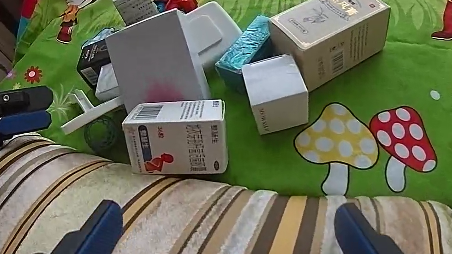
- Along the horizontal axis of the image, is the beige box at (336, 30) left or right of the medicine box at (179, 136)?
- Right.
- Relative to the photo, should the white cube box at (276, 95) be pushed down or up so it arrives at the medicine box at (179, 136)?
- Down.
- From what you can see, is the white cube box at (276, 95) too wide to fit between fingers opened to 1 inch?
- Yes.
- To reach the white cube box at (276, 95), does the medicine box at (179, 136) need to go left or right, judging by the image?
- Right.
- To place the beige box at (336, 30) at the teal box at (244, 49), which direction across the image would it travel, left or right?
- Left.
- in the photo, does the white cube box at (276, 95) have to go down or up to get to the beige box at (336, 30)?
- Up.
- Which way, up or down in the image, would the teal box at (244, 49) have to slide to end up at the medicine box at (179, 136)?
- Down.
